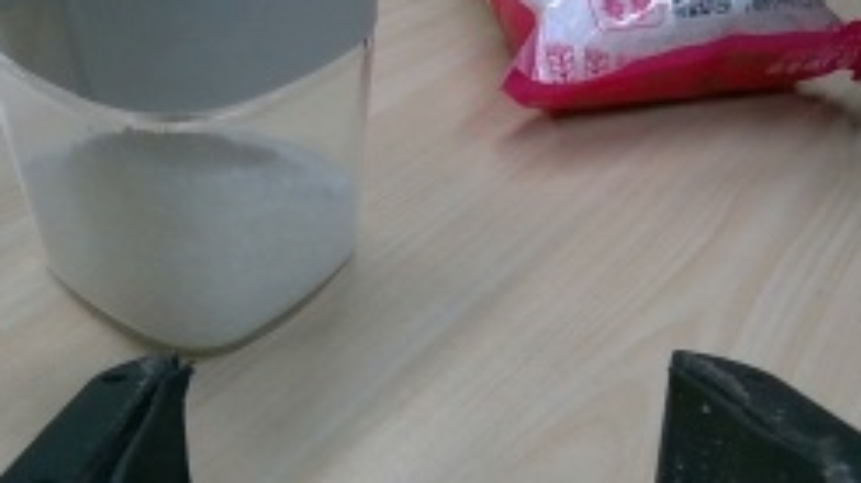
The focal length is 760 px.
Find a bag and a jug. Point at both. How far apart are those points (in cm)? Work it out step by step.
Bag: at (652, 8), depth ~ 25.8 cm
Jug: at (148, 120), depth ~ 14.3 cm
Offset in the image plane ~ 15.7 cm
Depth offset = 25.8 - 14.3 = 11.5 cm
Distance = sqrt(offset in the image plane**2 + depth offset**2) = sqrt(15.7**2 + 11.5**2) = 19.5 cm
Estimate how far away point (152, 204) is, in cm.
15.9
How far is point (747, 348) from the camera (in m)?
0.210
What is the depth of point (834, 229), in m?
0.253
